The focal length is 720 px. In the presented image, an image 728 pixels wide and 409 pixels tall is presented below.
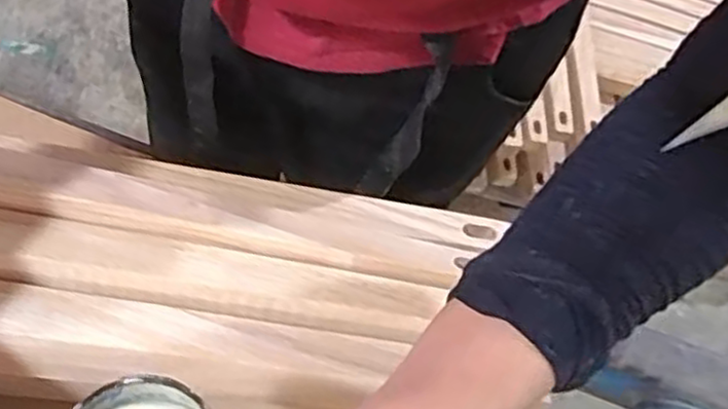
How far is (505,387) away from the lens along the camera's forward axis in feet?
0.969

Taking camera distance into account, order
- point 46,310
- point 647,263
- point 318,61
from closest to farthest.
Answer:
1. point 647,263
2. point 46,310
3. point 318,61

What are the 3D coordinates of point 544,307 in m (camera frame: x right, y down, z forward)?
(0.066, 0.041, 0.309)

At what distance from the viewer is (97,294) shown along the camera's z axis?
0.432m

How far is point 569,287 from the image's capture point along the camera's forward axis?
310mm

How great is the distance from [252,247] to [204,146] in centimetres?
11.2

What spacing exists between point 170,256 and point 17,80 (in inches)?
44.67

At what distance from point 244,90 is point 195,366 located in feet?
0.722

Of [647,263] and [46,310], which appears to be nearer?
[647,263]

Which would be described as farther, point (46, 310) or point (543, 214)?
point (46, 310)

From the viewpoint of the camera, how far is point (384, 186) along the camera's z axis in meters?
0.594

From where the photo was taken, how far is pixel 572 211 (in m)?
0.338

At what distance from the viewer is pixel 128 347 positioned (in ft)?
1.345

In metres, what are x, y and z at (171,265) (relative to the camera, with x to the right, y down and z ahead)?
(-0.121, 0.038, 0.437)

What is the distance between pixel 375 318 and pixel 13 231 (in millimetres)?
234

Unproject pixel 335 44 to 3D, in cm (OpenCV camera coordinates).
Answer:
(-2.0, -9.3, 43.9)

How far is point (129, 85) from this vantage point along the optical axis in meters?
1.415

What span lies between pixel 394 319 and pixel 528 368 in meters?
0.166

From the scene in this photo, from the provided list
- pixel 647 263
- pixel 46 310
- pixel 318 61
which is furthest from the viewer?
pixel 318 61

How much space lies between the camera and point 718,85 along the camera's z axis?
34.3 centimetres

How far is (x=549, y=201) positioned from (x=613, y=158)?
0.030 m

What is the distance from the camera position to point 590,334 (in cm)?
31.0
